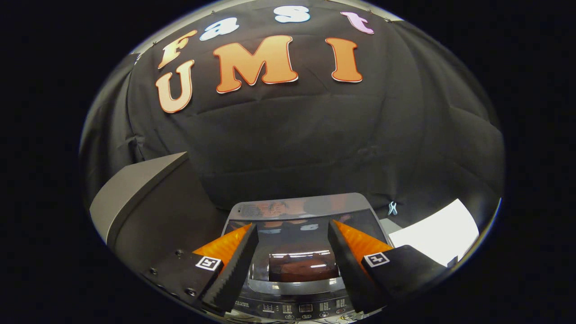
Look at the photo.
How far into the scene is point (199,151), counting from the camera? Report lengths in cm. 68.3 cm
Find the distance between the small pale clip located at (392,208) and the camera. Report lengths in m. 1.004 m
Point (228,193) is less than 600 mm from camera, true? no
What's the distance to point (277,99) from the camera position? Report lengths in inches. 22.7 in
